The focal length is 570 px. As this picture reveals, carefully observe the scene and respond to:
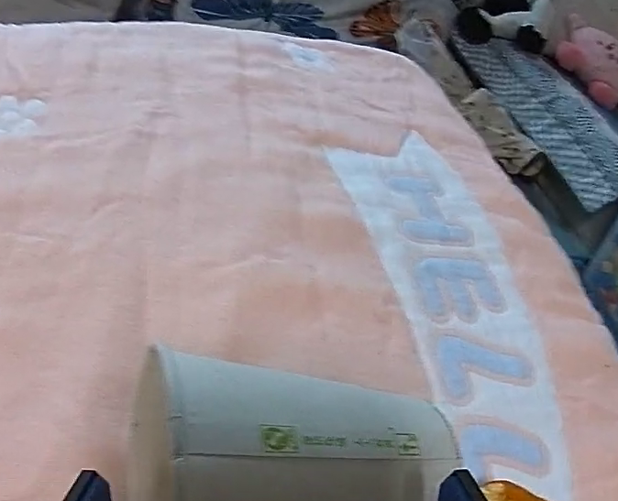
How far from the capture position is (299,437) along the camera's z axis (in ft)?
0.418

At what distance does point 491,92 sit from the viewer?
1.110 meters

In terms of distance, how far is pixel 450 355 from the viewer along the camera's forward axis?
0.248 m

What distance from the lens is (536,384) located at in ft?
0.829

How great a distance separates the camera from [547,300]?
11.81 inches

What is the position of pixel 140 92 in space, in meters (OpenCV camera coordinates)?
(-0.097, -0.096, 0.316)

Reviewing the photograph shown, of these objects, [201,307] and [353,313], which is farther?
[353,313]

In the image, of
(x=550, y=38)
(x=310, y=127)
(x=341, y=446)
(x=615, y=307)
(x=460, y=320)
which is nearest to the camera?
(x=341, y=446)

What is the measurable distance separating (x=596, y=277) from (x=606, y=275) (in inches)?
0.84

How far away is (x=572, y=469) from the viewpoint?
222mm

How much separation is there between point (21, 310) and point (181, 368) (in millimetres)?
100

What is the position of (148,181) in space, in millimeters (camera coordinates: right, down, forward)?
(-76, -34, 262)

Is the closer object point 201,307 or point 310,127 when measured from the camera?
point 201,307

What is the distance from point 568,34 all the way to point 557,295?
3.214 ft

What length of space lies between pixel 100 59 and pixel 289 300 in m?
0.215

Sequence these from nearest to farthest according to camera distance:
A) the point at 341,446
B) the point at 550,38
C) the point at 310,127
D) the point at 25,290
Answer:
the point at 341,446 → the point at 25,290 → the point at 310,127 → the point at 550,38

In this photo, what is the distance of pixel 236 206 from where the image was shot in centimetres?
26.8

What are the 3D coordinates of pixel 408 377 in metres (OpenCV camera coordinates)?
(0.042, 0.053, 0.230)

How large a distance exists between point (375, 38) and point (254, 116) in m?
0.764

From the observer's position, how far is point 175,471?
0.353 feet

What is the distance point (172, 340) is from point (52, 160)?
11.9 centimetres

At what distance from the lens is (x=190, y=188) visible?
0.268 metres

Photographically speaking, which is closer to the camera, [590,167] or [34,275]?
[34,275]
